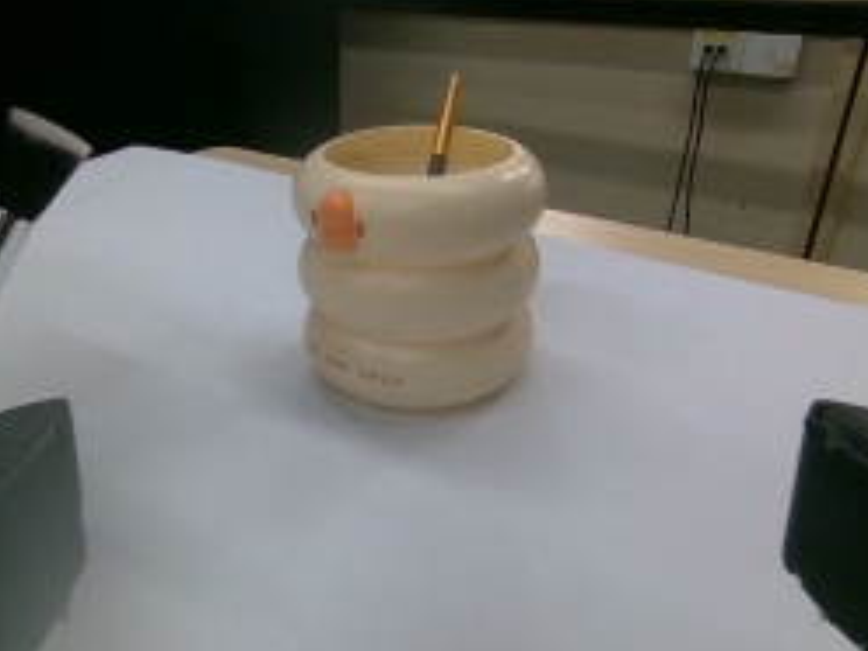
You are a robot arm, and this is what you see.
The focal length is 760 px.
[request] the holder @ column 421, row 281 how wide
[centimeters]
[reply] Roughly 9.7 cm.
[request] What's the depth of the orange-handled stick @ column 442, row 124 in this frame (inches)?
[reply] The camera is 13.1 in from the orange-handled stick @ column 442, row 124.
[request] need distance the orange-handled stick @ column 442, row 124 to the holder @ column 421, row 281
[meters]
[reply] Approximately 0.090 m.
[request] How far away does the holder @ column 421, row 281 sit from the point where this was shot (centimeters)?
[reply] It's 28.7 cm away.
